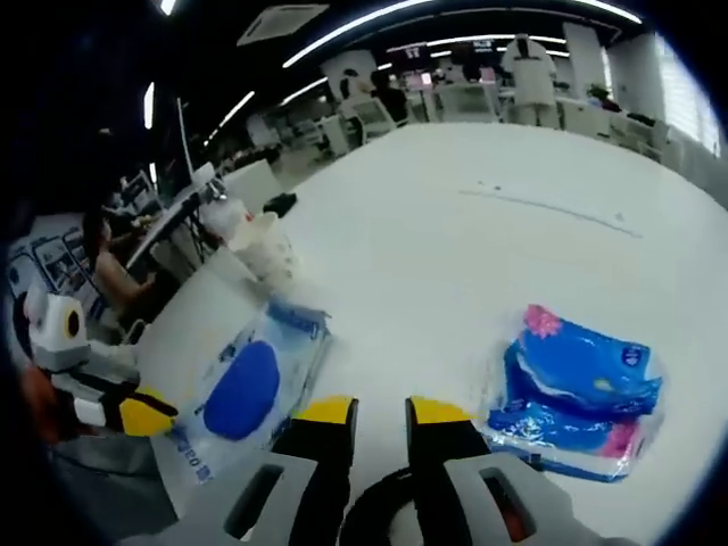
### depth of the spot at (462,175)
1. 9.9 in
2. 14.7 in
2. 14.7 in

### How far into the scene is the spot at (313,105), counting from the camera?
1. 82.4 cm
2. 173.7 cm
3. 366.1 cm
3. 366.1 cm

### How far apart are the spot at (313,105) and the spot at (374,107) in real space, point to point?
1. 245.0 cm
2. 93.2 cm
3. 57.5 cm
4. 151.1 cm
1. 245.0 cm

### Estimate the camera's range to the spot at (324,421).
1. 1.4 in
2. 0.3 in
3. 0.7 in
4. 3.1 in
4. 3.1 in

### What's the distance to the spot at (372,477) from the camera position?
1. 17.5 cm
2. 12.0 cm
2. 12.0 cm

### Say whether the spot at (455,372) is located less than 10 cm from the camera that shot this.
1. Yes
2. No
2. No

